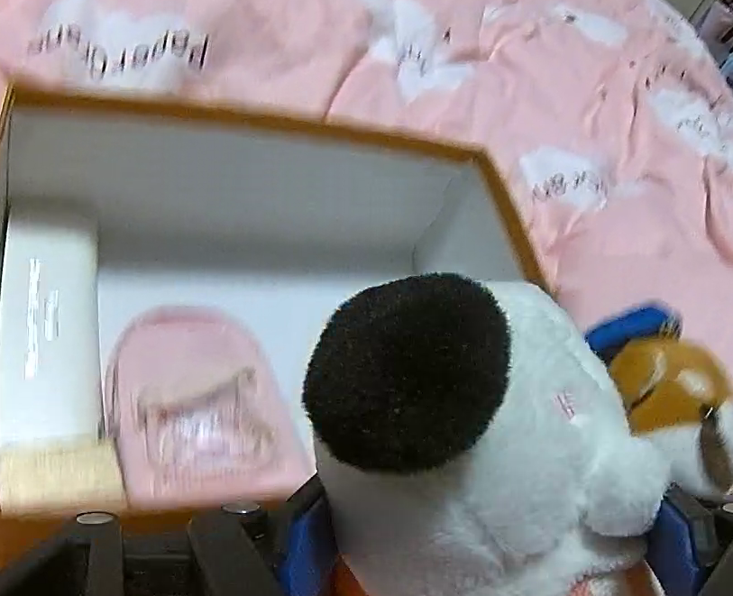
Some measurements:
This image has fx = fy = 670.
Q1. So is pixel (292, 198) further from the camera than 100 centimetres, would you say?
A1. No.

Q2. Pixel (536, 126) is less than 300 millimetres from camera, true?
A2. No.

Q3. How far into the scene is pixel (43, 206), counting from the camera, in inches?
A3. 14.3 inches.

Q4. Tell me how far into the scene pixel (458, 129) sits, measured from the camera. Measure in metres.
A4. 0.626 metres.

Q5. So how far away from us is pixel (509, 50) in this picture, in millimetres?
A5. 811 millimetres.

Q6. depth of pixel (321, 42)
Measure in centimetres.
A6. 54.8 centimetres.

